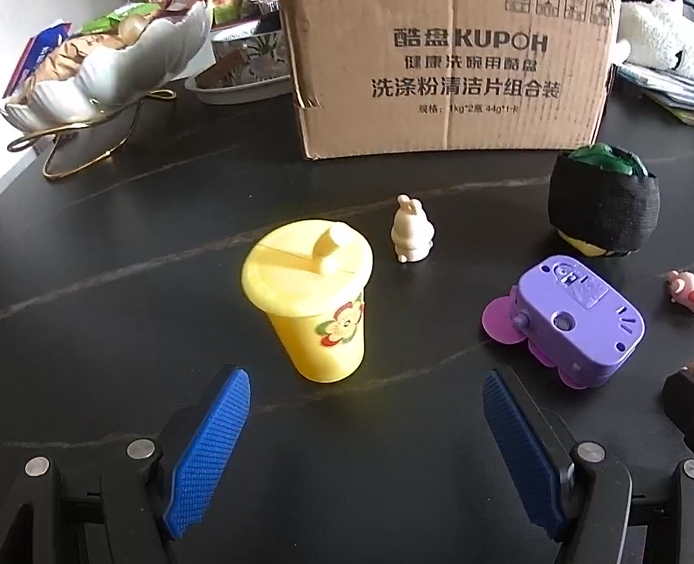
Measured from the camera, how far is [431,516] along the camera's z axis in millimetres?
115

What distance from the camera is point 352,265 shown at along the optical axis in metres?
0.122

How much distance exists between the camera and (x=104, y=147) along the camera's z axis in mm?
379

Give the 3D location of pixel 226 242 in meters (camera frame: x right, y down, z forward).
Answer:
(-0.072, -0.023, 0.226)

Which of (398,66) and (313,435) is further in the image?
(398,66)

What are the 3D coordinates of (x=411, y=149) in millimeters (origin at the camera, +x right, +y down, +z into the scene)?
(46, -96, 270)

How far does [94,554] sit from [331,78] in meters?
0.286

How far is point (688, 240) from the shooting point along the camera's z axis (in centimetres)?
18.4

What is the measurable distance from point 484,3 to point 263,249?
0.202 meters

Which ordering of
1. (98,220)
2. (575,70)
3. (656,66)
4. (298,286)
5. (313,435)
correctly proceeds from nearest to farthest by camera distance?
1. (298,286)
2. (313,435)
3. (575,70)
4. (98,220)
5. (656,66)

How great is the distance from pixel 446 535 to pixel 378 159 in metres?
0.238

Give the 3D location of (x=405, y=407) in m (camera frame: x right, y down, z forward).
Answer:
(0.022, 0.049, 0.146)

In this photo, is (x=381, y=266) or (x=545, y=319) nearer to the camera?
(x=545, y=319)

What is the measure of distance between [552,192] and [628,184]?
0.142 feet

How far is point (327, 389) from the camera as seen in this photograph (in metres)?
0.155

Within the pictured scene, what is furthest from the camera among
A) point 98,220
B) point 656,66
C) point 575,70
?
point 656,66

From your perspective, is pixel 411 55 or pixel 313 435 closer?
pixel 313 435

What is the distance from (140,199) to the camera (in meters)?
0.278

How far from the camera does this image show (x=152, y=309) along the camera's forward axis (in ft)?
0.638

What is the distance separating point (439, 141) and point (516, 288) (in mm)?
156

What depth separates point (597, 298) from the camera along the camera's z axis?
0.136 m

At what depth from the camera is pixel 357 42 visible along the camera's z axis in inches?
8.24

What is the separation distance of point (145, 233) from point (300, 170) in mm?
119
